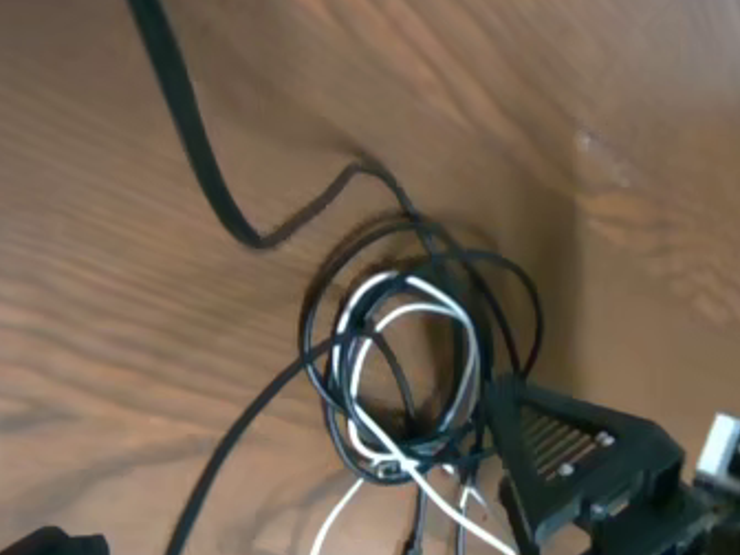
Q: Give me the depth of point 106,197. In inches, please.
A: ~10.0 in.
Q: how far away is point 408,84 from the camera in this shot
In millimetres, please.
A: ~349 mm.
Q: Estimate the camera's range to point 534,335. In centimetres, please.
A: ~46.4 cm.
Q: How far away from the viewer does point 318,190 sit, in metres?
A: ~0.320 m.
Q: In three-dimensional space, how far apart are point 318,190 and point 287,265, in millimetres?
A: ~36 mm.
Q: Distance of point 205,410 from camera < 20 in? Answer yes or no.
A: Yes.
